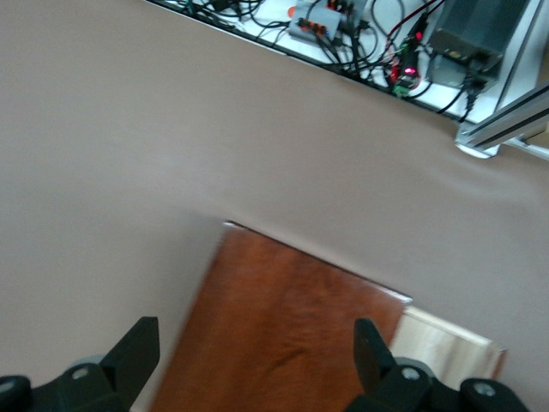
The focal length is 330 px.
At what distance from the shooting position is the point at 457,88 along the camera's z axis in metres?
0.656

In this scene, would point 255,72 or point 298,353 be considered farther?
point 255,72

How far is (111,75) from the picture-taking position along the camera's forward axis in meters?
0.701

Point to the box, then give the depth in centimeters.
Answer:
(292,326), 42.6 centimeters

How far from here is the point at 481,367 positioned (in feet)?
1.503

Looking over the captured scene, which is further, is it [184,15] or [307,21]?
[184,15]

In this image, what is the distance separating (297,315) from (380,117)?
434mm

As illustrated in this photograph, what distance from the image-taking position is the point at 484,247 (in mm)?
625

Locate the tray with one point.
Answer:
(447, 342)

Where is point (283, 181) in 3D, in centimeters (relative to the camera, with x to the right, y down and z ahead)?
(1.2, -5.6, 65.8)

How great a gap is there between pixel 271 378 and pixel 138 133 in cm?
53.5

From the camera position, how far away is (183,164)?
0.674 meters

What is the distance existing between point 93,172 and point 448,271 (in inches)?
28.77

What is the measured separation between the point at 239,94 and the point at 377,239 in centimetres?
39.8

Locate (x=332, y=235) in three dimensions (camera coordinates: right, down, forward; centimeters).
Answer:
(10.6, 5.0, 64.3)

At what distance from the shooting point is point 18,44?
2.358 ft

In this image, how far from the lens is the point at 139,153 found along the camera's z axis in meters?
0.681

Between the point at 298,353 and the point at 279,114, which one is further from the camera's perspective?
the point at 279,114

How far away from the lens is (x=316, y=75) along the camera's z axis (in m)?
0.675
